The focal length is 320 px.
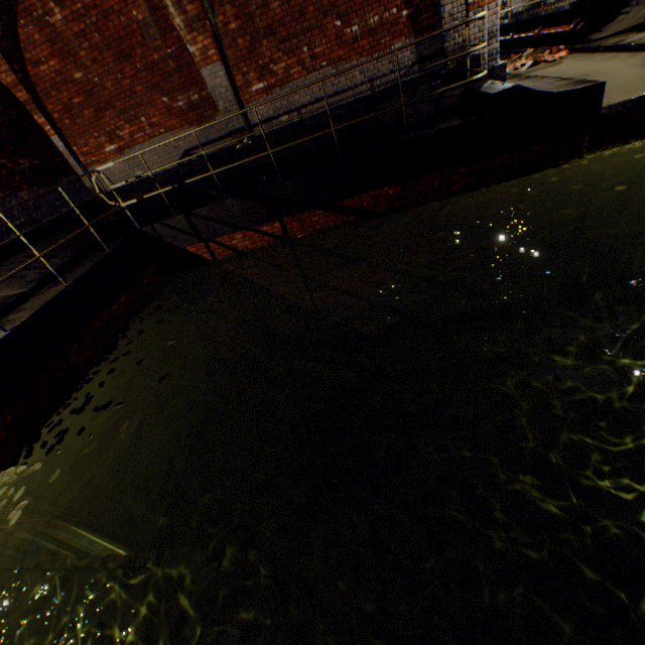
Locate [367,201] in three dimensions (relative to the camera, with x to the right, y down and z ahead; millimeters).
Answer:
(915, -2479, 6582)

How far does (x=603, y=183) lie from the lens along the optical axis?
627cm

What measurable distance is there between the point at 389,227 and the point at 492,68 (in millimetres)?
3877

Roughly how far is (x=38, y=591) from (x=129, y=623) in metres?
2.39

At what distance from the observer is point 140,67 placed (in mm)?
7266

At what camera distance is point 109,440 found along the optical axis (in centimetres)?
563

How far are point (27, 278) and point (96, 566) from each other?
18.3 feet

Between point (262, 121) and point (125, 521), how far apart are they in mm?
8817

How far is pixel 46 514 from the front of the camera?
500cm

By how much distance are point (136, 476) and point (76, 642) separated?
2903 millimetres

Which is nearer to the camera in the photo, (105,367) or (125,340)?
(105,367)

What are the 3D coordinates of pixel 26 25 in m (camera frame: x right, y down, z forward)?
(-6.37, -6.39, 6.95)

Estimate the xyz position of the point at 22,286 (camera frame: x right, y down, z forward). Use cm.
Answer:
(-544, -65, 585)

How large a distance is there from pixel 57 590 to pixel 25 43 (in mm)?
11486

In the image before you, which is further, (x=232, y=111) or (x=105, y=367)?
(x=232, y=111)

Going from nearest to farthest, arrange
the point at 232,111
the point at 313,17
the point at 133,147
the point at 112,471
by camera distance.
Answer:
the point at 112,471, the point at 313,17, the point at 232,111, the point at 133,147

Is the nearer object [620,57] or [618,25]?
[620,57]

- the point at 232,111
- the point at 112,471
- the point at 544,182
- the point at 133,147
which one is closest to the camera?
the point at 112,471

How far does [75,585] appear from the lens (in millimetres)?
6180

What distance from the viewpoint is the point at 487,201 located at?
21.1 feet

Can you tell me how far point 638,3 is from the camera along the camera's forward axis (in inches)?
302

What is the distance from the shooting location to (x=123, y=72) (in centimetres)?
734

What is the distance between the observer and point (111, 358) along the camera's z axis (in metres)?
5.99
